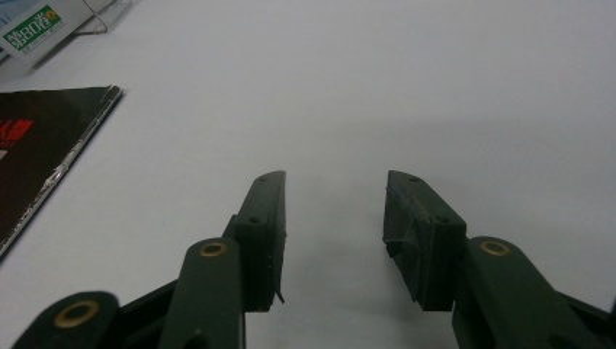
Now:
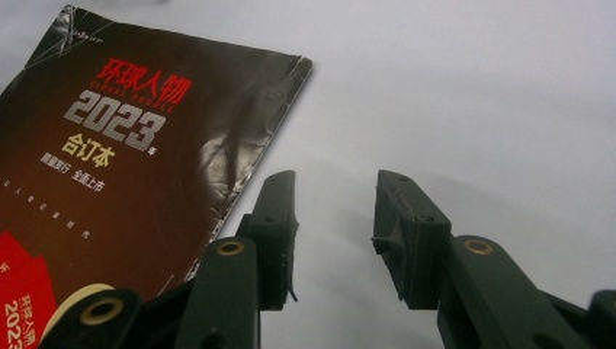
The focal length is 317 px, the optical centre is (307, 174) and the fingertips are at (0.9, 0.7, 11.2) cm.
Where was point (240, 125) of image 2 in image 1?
[62, 142]
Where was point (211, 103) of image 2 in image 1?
[44, 133]
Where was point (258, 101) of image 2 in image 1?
[78, 123]
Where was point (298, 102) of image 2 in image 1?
[109, 118]
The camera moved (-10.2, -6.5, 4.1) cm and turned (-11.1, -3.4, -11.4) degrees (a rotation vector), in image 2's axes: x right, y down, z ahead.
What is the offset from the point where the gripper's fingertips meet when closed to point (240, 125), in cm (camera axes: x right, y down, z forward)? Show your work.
Match in image 1: (62, 142)
Lens distortion: small
With the camera's turn undone = (62, 142) rotated by (11.1, 3.4, 11.4) degrees = (96, 34)
Disparity in x = 96 − 240 = -144 px
Pixels from centre = 96 − 307 = -211 px
Depth = (focal length × move right − pixels from centre × move ahead) / disparity = (317 × (-10.2) − (-211) × 4.1) / (-144) = (-3233.4 − (-865.1)) / (-144) = -2368.3 / (-144) = 16.4 cm
Right of the camera = (x − centre x) × depth / focal length = (240 − 307) × 16.4 / 317 = -3.5 cm
Down from the camera = (y − centre y) × depth / focal length = (125 − 174) × 16.4 / 317 = -2.5 cm
Offset = (right, down, depth) − fingertips = (-3.5, -2.5, 16.4) − (0.9, 0.7, 11.2) = (-4.4, -3.2, 5.2) cm
Is that point where the fingertips would close? no
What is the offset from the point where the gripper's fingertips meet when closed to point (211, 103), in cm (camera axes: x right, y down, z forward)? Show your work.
Match in image 1: (44, 133)
Lens distortion: small
With the camera's turn undone = (44, 133) rotated by (11.1, 3.4, 11.4) degrees = (79, 21)
Disparity in x = 79 − 211 = -132 px
Pixels from centre = 79 − 307 = -228 px
Depth = (focal length × move right − pixels from centre × move ahead) / disparity = (317 × (-10.2) − (-228) × 4.1) / (-132) = (-3233.4 − (-934.8)) / (-132) = -2298.6 / (-132) = 17.4 cm
Right of the camera = (x − centre x) × depth / focal length = (211 − 307) × 17.4 / 317 = -5.3 cm
Down from the camera = (y − centre y) × depth / focal length = (103 − 174) × 17.4 / 317 = -3.9 cm
Offset = (right, down, depth) − fingertips = (-5.3, -3.9, 17.4) − (0.9, 0.7, 11.2) = (-6.2, -4.6, 6.2) cm
Is that point where the fingertips would close? no
